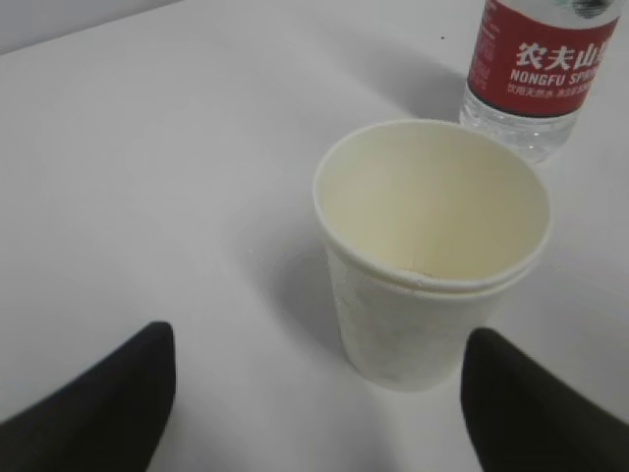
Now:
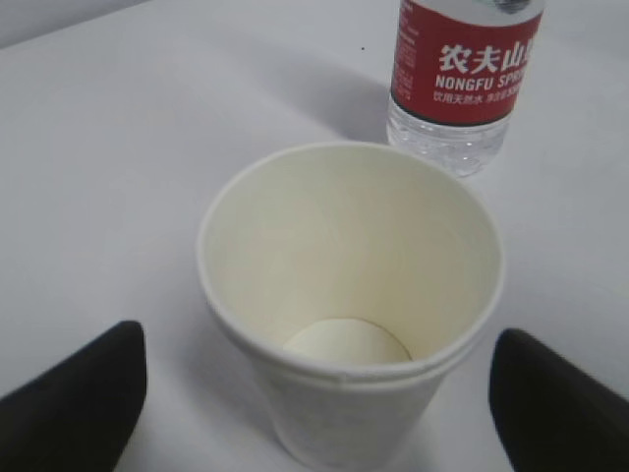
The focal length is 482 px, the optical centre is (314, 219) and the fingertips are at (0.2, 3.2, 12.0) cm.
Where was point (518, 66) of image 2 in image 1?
[590, 66]
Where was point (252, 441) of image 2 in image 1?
[323, 354]
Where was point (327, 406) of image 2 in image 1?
[400, 313]
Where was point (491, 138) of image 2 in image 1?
[558, 130]
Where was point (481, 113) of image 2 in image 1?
[550, 106]
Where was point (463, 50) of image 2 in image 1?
[539, 48]
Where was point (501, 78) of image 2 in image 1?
[573, 75]
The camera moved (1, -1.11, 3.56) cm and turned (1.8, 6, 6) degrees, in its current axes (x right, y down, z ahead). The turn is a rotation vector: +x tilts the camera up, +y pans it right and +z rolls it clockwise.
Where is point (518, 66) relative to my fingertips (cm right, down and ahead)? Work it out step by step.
In image 1: (590, 66)
Lens distortion: small
Corrected for the turn = (590, 66) rotated by (-1.8, -6, -6) degrees = (509, 66)
Shift in x = 509 − 518 = -9 px, too small to triangulate
Depth by eye ≈ 21.5 cm
Right of the camera = (x − centre x) × depth ÷ focal length = (518 − 314) × 21.5 ÷ 482 = 9.1 cm
Down from the camera = (y − centre y) × depth ÷ focal length = (66 − 219) × 21.5 ÷ 482 = -6.8 cm
From the fingertips = (right, down, depth) − fingertips = (9.1, -6.8, 21.5) − (0.2, 3.2, 12.0) = (8.9, -10.0, 9.5) cm
Would closing now pinch that exact spot? no
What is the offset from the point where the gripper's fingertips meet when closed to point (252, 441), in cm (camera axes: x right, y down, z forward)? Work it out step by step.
In image 1: (323, 354)
Lens distortion: small
Corrected for the turn = (323, 354) rotated by (-1.8, -6, -6) degrees = (287, 372)
Shift in y = 372 − 441 = -69 px
Pixels from centre = 372 − 219 = 153 px
Depth = (focal length × move down − pixels from centre × move ahead) ÷ shift = (482 × (-1.11) − 153 × 3.56) ÷ (-69) = (-535.02 − 544.68) ÷ (-69) = -1079.7 ÷ (-69) = 15.6 cm
Right of the camera = (x − centre x) × depth ÷ focal length = (252 − 314) × 15.6 ÷ 482 = -2.0 cm
Down from the camera = (y − centre y) × depth ÷ focal length = (441 − 219) × 15.6 ÷ 482 = 7.2 cm
From the fingertips = (right, down, depth) − fingertips = (-2.0, 7.2, 15.6) − (0.2, 3.2, 12.0) = (-2.2, 4.0, 3.6) cm
Would closing now pinch that exact spot? no
